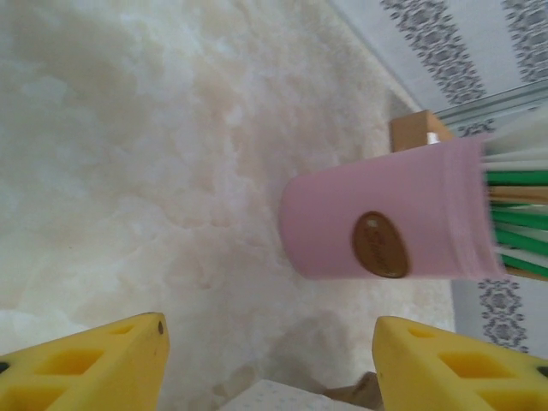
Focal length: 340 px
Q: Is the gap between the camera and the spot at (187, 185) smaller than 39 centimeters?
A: yes
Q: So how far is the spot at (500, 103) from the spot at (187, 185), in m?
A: ~0.765 meters
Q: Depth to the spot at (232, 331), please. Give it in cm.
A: Its depth is about 23.9 centimeters.
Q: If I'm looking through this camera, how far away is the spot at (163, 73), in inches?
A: About 8.9 inches from the camera.
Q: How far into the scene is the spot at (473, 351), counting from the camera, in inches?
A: Approximately 2.8 inches.
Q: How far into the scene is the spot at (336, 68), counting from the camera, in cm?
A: About 42.1 centimeters.
